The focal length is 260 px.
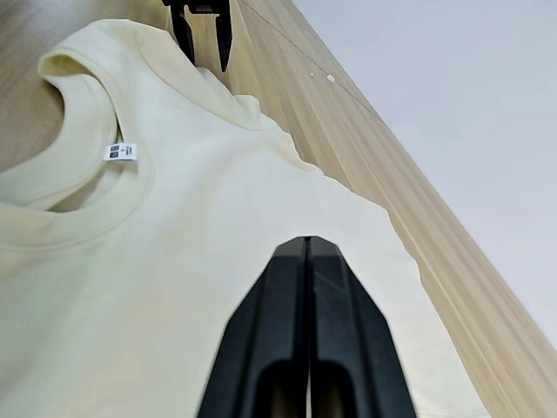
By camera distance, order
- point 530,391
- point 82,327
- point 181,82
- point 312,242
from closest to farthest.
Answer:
1. point 312,242
2. point 82,327
3. point 181,82
4. point 530,391

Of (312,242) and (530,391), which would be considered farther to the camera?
(530,391)

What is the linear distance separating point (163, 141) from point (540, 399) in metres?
0.601

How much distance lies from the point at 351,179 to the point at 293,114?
137 millimetres

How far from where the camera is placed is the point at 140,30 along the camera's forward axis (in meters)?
0.246

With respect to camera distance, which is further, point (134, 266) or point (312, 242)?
point (134, 266)

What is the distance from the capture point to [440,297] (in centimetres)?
36.7

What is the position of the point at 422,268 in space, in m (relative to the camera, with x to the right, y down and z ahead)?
(0.198, 0.062, 0.382)

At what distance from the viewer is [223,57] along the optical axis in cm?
32.2

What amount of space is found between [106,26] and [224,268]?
226 mm

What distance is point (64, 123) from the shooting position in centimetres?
16.8

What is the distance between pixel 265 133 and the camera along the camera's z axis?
1.119ft

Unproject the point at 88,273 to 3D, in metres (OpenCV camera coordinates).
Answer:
(-0.109, 0.027, 0.146)

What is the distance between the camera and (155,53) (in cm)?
25.5

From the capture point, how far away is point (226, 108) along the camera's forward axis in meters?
0.303

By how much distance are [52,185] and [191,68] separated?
0.200m

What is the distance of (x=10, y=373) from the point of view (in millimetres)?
104

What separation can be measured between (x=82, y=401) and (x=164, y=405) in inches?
1.43

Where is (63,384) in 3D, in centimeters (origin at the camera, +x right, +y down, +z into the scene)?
(-9.8, 7.0, 11.5)

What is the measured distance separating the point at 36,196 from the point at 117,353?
9.6 centimetres

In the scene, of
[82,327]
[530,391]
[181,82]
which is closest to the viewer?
[82,327]

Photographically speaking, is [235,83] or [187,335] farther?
[235,83]

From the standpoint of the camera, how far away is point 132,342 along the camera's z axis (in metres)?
0.141
